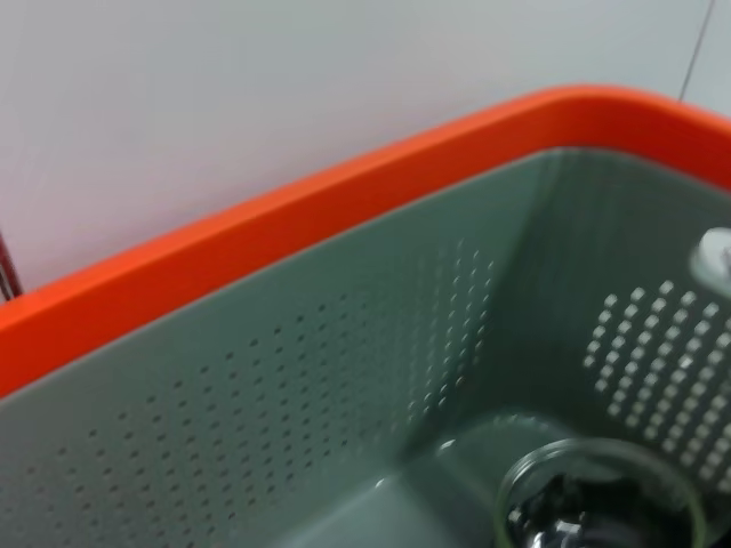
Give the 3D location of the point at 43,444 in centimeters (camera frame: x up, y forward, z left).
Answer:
(-5.1, 21.5, 9.6)

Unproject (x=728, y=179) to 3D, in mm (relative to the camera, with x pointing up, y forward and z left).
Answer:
(38, 269, -142)

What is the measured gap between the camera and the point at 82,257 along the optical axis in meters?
0.23

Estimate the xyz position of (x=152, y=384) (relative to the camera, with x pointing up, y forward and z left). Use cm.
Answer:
(-3.5, 23.1, 6.8)

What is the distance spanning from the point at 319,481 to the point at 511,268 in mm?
137

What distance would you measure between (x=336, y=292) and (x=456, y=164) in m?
0.07

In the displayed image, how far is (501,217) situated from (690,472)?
16.0cm

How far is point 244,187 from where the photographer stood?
25.2cm

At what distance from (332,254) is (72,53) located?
0.349 ft

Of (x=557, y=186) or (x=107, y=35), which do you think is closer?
(x=107, y=35)

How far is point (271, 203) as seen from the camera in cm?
22.7

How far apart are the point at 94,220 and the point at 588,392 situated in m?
0.26

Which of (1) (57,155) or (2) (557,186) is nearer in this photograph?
(1) (57,155)

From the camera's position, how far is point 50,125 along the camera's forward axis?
7.75 inches

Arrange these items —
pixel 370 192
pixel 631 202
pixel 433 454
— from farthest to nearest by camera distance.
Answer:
pixel 433 454
pixel 631 202
pixel 370 192

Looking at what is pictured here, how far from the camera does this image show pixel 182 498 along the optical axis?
27.7 centimetres

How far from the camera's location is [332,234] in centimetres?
24.8

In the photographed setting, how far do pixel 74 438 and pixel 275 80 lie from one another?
13.4cm

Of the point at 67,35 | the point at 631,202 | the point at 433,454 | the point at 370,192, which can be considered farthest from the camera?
the point at 433,454

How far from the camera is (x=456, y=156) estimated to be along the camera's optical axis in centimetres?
26.6

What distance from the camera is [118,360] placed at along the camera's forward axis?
0.22 metres

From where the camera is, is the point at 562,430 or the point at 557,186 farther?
the point at 562,430

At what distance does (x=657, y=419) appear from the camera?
0.34 m
